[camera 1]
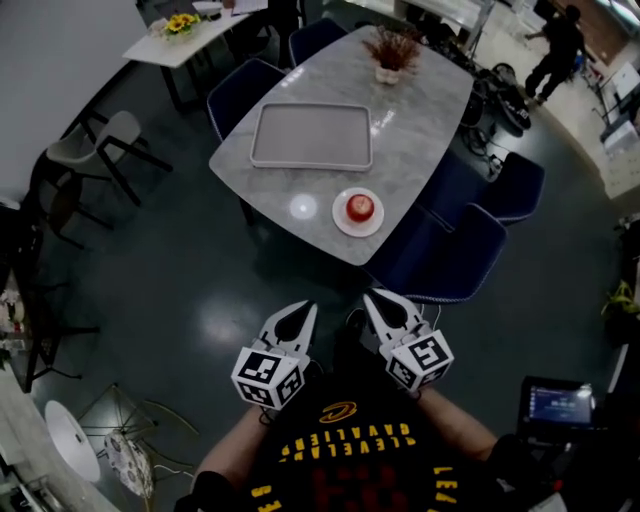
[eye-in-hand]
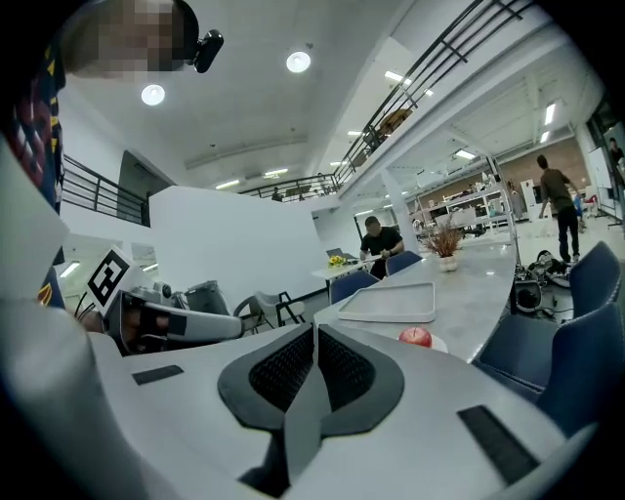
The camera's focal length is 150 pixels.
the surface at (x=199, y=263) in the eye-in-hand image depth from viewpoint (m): 2.6
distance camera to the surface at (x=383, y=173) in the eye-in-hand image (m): 3.0
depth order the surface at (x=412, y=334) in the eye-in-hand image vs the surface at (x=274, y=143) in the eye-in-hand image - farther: surface at (x=274, y=143) in the eye-in-hand image
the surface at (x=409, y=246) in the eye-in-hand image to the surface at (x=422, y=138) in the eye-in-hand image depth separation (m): 1.1
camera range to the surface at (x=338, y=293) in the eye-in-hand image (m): 0.9
